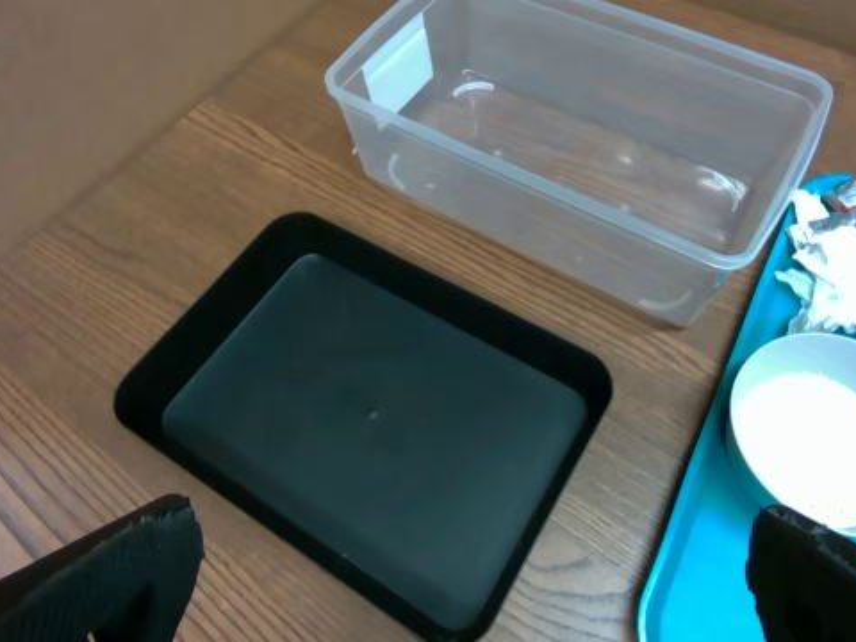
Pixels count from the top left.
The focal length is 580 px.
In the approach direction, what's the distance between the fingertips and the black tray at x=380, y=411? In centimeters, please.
25.3 centimeters
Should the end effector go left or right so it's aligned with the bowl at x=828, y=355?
Right
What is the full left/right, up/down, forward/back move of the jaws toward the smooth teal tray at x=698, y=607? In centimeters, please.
Right 12.6 centimeters / down 21.5 centimeters / forward 15.1 centimeters
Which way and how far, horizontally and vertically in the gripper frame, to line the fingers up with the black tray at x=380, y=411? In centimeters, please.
Left 6.5 centimeters / down 15.3 centimeters
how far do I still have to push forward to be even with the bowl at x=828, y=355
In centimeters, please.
24.5 centimeters
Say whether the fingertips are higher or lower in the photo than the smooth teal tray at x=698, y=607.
Higher
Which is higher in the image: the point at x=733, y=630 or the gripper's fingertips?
The gripper's fingertips
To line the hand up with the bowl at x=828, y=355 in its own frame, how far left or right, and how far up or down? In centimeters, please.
Right 22.0 centimeters / down 10.5 centimeters
